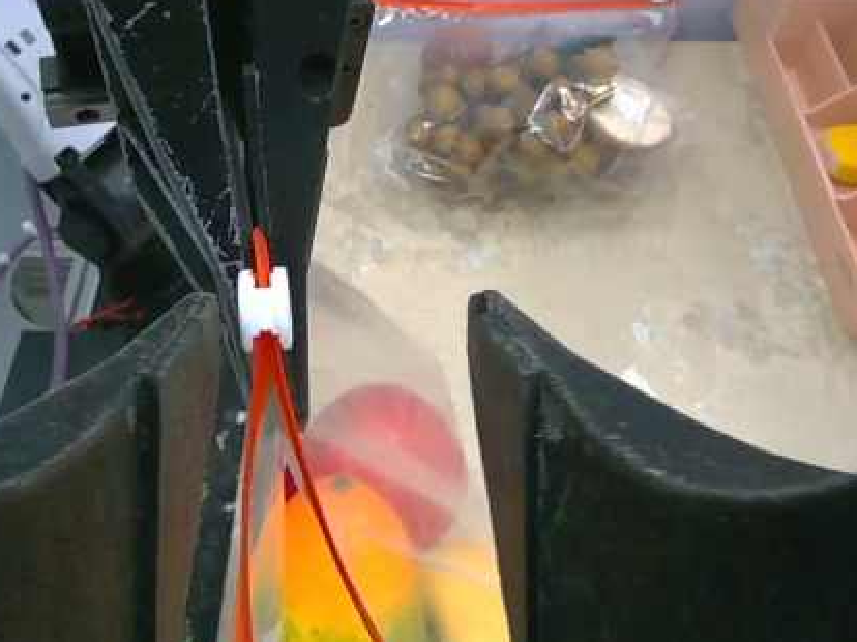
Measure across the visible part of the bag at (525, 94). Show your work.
True span ≈ 20.2 cm
Edges: (395, 96), (662, 92)
Span in the image = √((662 − 395)² + (96 − 92)²) = 267 px
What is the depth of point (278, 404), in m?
0.17
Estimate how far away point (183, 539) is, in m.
0.11
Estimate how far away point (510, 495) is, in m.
0.11
